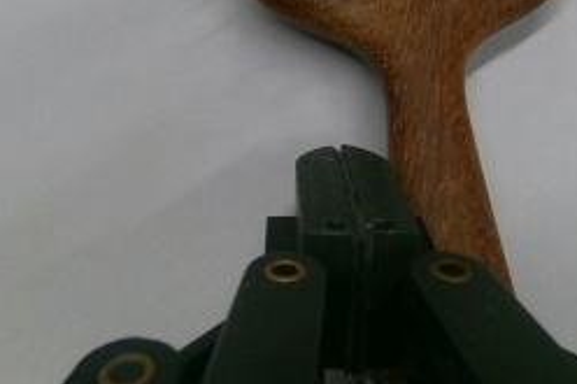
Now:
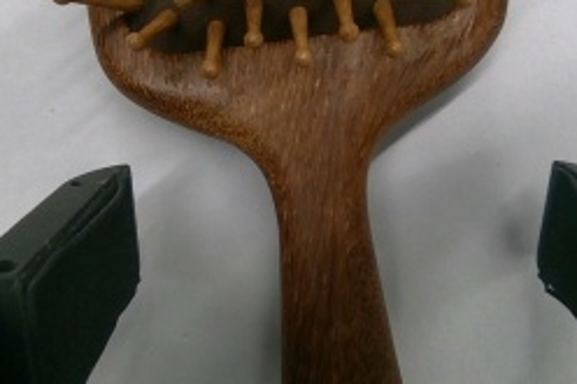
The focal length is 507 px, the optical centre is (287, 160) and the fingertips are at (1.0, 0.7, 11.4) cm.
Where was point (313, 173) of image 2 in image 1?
[423, 56]
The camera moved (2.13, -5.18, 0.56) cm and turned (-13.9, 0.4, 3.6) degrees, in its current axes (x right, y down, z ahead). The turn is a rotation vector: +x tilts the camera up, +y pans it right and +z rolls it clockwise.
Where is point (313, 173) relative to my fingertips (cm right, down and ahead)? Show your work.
Match in image 1: (423, 56)
Lens distortion: small
With the camera's turn undone = (423, 56) rotated by (13.9, -0.4, -3.6) degrees = (419, -91)
Disparity in y = -91 - 173 = -264 px
Pixels from centre = -91 - 160 = -251 px
Depth = (focal length * move down - pixels from centre * move ahead) / disparity = (507 * (-5.18) - (-251) * 0.56) / (-264) = (-2626.26 - (-140.56)) / (-264) = -2485.7 / (-264) = 9.4 cm
Right of the camera = (x - centre x) * depth / focal length = (313 - 287) * 9.4 / 507 = 0.5 cm
Down from the camera = (y - centre y) * depth / focal length = (173 - 160) * 9.4 / 507 = 0.2 cm
Offset = (right, down, depth) - fingertips = (0.5, 0.2, 9.4) - (1.0, 0.7, 11.4) = (-0.5, -0.5, -2.0) cm
Would the fingertips close on that exact spot? maybe
